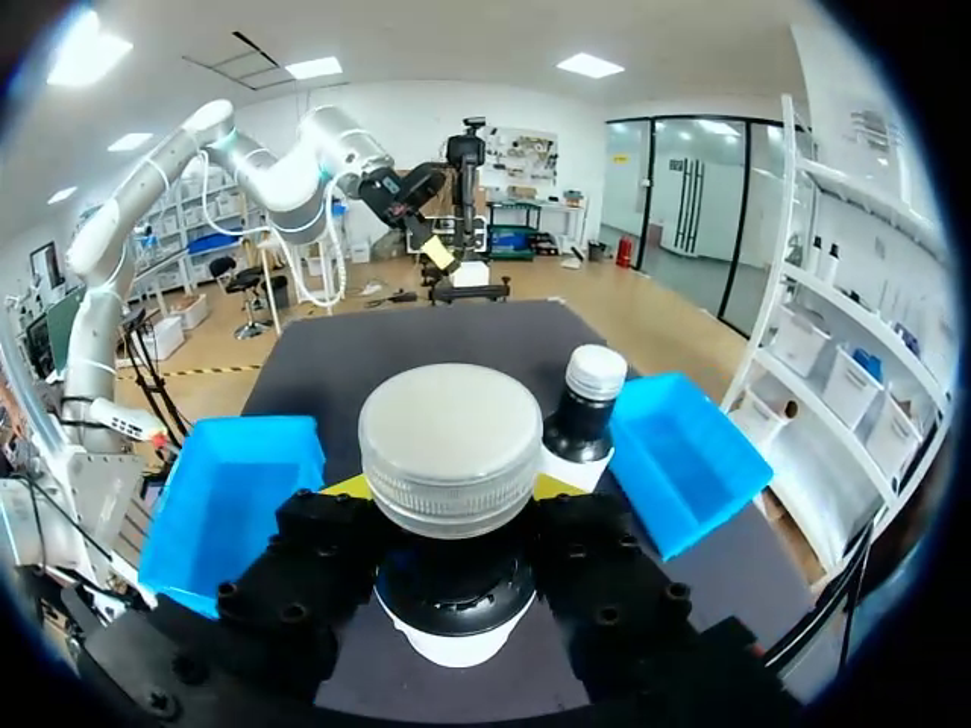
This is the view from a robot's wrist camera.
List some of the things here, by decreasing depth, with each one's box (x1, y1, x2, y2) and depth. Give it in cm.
- red fire extinguisher: [616, 237, 633, 268]; 401.6 cm
- tool pegboard: [482, 127, 558, 184]; 387.9 cm
- white plastic bin: [217, 194, 240, 217]; 282.2 cm
- black office chair: [209, 256, 269, 340]; 201.1 cm
- blue plastic tray: [610, 373, 772, 560]; 33.2 cm

